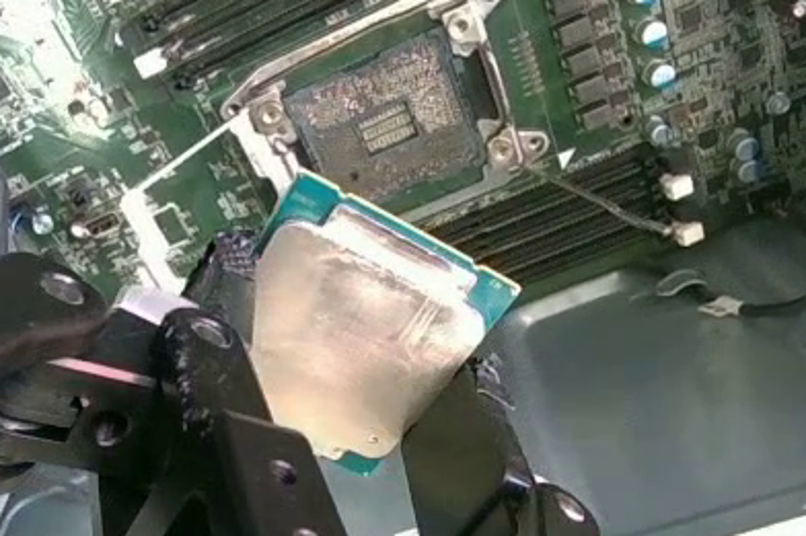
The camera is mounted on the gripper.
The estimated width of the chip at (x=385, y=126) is 5.8 cm.
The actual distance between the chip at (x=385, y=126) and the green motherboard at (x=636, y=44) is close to 8.8 cm.
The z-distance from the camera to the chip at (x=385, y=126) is 28.9 cm.
